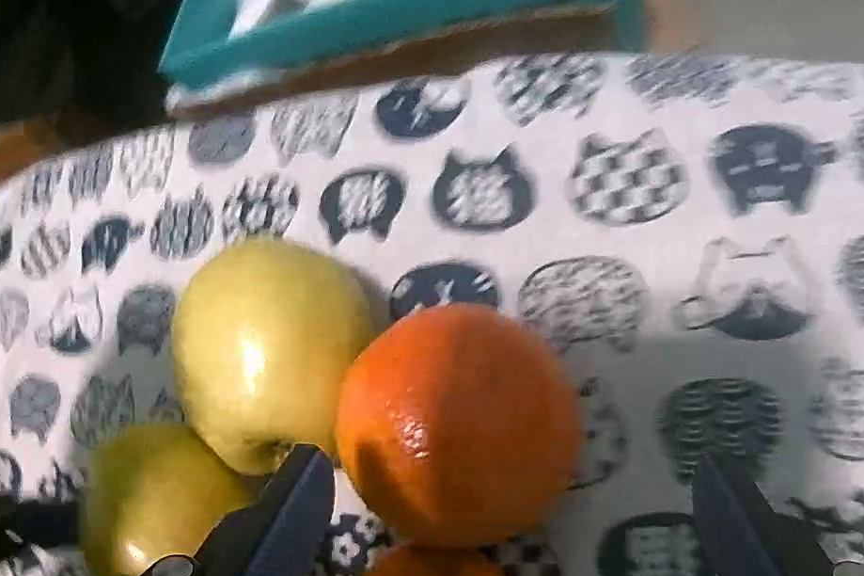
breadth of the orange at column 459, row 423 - 0.063m
